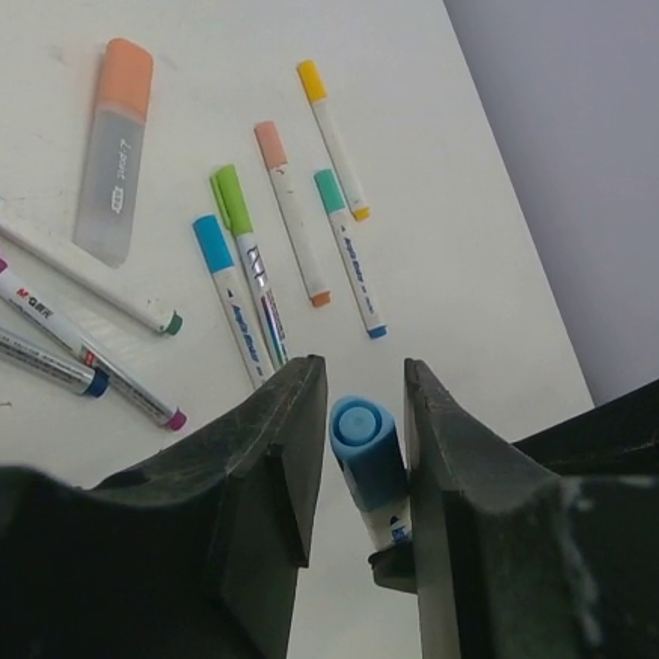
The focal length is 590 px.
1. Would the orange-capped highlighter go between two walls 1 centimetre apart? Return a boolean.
false
